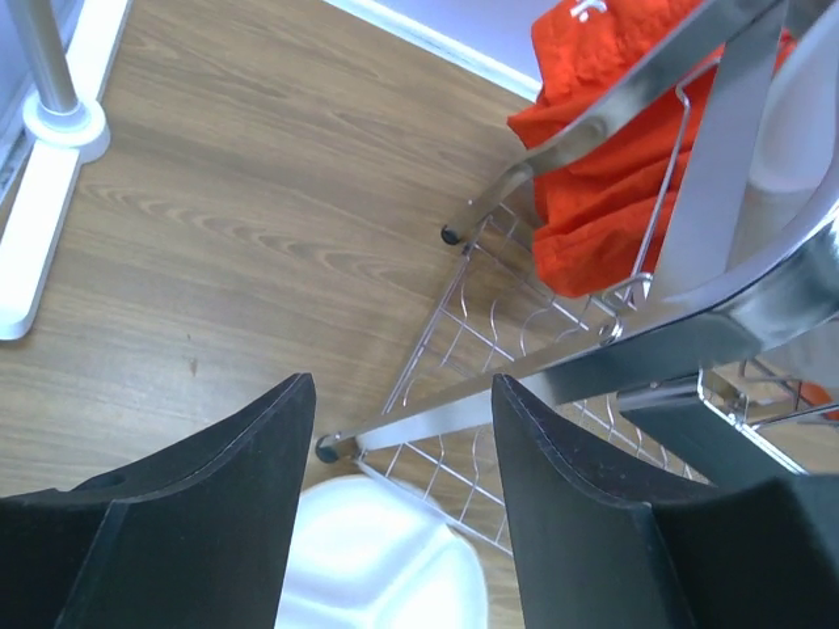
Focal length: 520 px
Determine whether the white divided plate at pixel (376, 560) is positioned to the right of the gripper in the frame.
=> no
Determine whether the orange cloth at pixel (595, 203) is positioned to the right of the gripper in the frame.
=> yes
480 mm forward along the gripper axis — would that still leave it short of the orange cloth at pixel (595, 203)?
=> no
